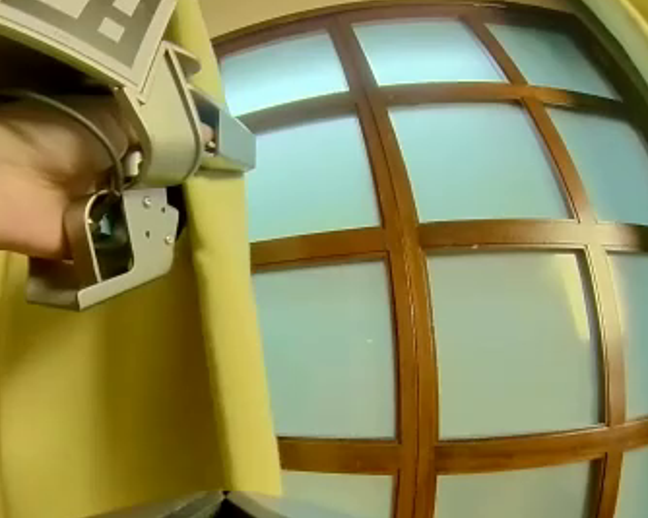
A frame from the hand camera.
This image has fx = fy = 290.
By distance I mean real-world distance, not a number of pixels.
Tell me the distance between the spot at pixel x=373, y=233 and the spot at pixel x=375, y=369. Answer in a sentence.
The distance separating the spot at pixel x=373, y=233 and the spot at pixel x=375, y=369 is roughly 6.7 inches.
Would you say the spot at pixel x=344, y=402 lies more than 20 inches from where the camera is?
No.
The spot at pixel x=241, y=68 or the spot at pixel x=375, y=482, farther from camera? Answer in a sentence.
Comparing how far the spot at pixel x=241, y=68 and the spot at pixel x=375, y=482 are from the camera, the farther is the spot at pixel x=241, y=68.
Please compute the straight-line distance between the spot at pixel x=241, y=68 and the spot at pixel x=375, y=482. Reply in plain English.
Straight-line distance, the spot at pixel x=241, y=68 to the spot at pixel x=375, y=482: 28.8 inches.
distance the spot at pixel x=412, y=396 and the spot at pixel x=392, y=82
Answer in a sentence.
The Euclidean distance from the spot at pixel x=412, y=396 to the spot at pixel x=392, y=82 measures 18.9 inches.
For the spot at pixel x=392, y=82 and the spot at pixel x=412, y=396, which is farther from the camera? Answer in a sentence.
Between the spot at pixel x=392, y=82 and the spot at pixel x=412, y=396, the object deeper in the scene is the spot at pixel x=392, y=82.
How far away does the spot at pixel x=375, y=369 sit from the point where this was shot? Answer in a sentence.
The distance from the camera to the spot at pixel x=375, y=369 is 13.2 inches.
